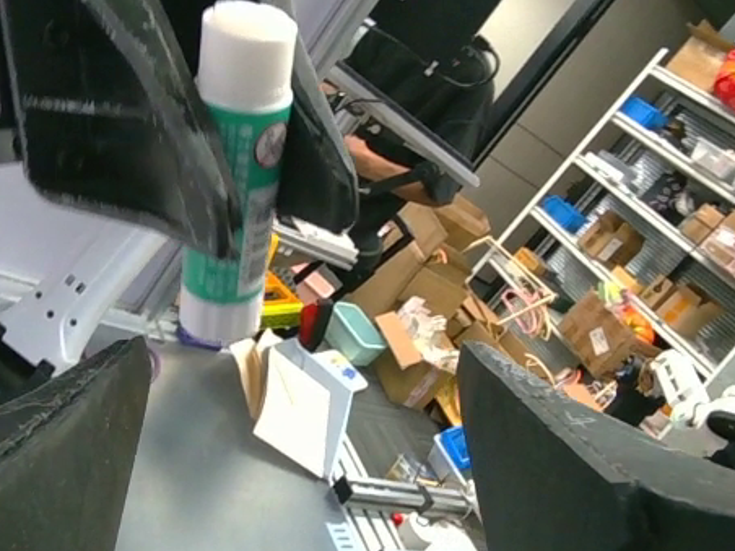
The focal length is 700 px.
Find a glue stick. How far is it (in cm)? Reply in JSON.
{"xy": [249, 33], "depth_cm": 12.5}
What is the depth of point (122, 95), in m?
0.16
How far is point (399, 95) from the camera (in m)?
1.15
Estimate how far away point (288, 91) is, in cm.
13.7
